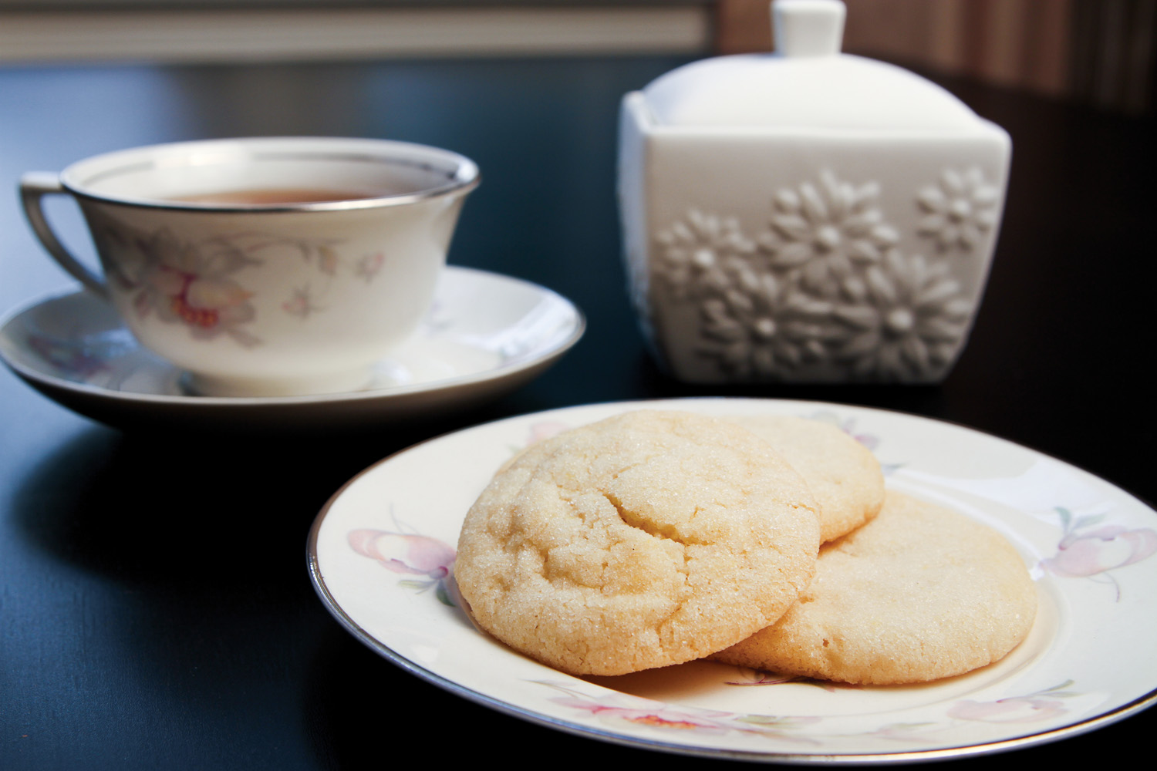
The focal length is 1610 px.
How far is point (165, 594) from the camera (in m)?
0.343
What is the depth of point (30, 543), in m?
0.361
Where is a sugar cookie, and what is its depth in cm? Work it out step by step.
Pixel: (635, 542)
Opposite edges: (455, 574), (812, 514)
Size in the image = sqrt((812 - 455)**2 + (574 - 514)**2) = 362 px
Physical size ~ 7.0 cm
Depth = focal length * physical size / size in the image = 1610 * 7.0 / 362 = 31.1 cm
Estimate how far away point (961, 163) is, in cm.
43.2
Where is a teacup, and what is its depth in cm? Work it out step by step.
Pixel: (266, 252)
Opposite edges: (44, 245), (443, 256)
Size in the image = sqrt((443 - 44)**2 + (256 - 245)**2) = 399 px
Physical size ~ 10.3 cm
Depth = focal length * physical size / size in the image = 1610 * 10.3 / 399 = 41.6 cm
